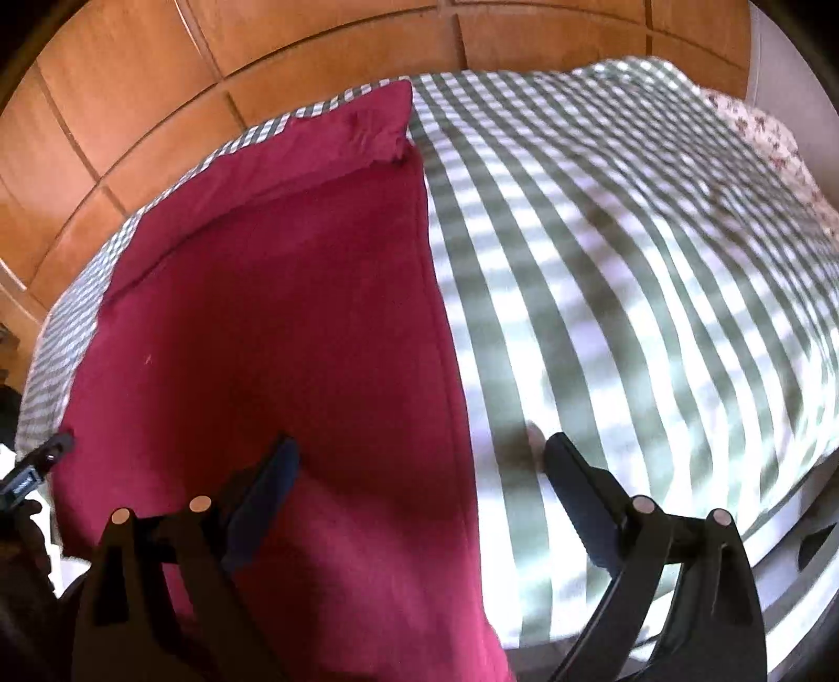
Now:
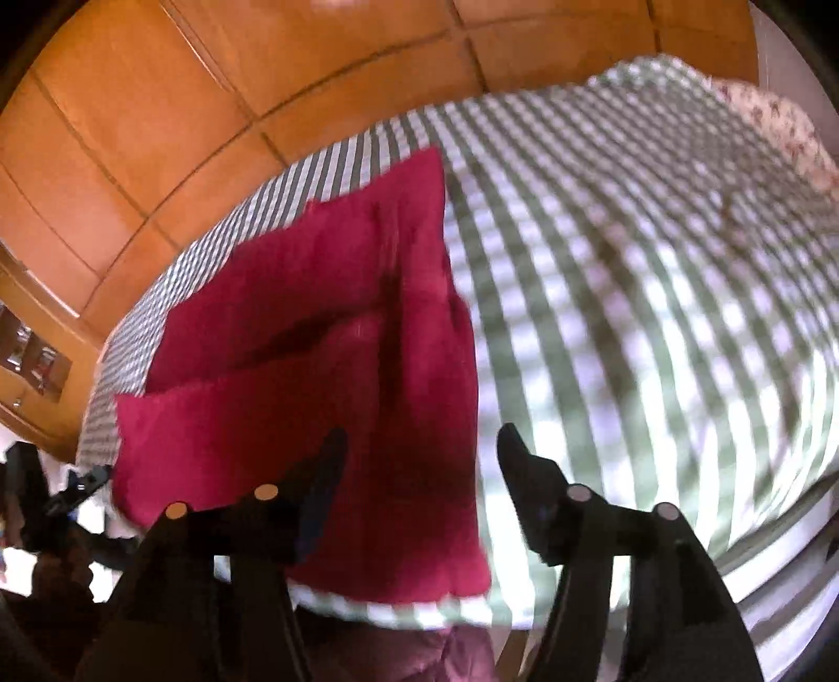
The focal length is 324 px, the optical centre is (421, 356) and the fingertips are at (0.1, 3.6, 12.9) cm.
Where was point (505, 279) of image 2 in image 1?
[482, 234]
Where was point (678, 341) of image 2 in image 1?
[682, 314]
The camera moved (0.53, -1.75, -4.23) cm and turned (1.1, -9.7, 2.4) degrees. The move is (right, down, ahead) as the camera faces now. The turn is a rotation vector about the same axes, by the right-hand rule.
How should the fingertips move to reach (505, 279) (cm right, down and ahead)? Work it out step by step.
Same point in image 1: (482, 234)
Lens distortion: too large to triangulate
Estimated depth: about 21.4 cm
Right of the camera: about 5.8 cm
Down from the camera: about -5.3 cm
Offset = (right, down, depth) - fingertips = (5.8, -5.3, 21.4) - (0.1, 3.6, 12.9) = (5.7, -8.9, 8.5) cm
If I closed now, would that point be between the fingertips? no
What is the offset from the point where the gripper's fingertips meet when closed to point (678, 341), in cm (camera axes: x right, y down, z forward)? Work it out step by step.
Same point in image 1: (682, 314)
Lens distortion: too large to triangulate
Estimated depth: about 14.7 cm
Right of the camera: about 15.2 cm
Down from the camera: about -0.9 cm
Offset = (right, down, depth) - fingertips = (15.2, -0.9, 14.7) - (0.1, 3.6, 12.9) = (15.1, -4.5, 1.8) cm
If I closed now, would that point be between the fingertips? no
